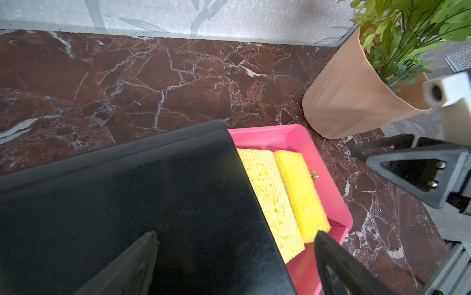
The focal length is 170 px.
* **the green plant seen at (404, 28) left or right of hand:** right
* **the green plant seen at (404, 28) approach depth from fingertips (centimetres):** 26.5
